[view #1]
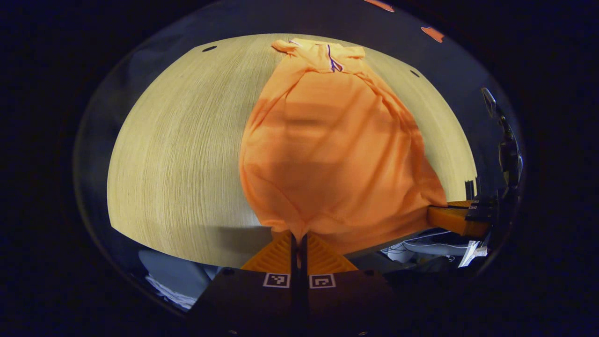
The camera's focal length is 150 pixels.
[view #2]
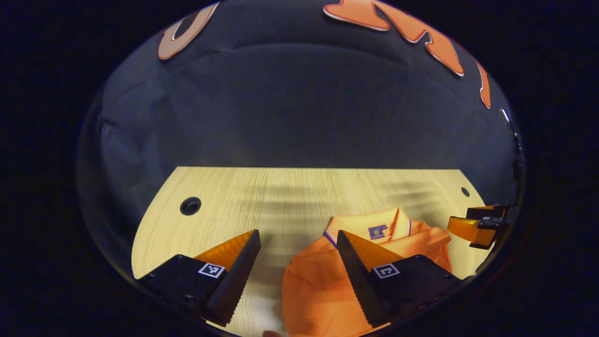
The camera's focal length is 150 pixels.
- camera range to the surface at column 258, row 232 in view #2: 13.8 centimetres.
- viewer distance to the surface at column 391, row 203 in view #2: 29.1 centimetres.
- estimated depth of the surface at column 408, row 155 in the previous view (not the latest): 20.3 centimetres.
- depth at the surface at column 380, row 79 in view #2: 19.6 centimetres.
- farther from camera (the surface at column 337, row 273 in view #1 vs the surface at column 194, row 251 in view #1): The surface at column 194, row 251 in view #1.
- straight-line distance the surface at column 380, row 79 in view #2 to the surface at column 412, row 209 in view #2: 32.7 centimetres.
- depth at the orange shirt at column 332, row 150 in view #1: 18.9 centimetres.
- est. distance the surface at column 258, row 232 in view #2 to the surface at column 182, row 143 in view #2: 36.0 centimetres.
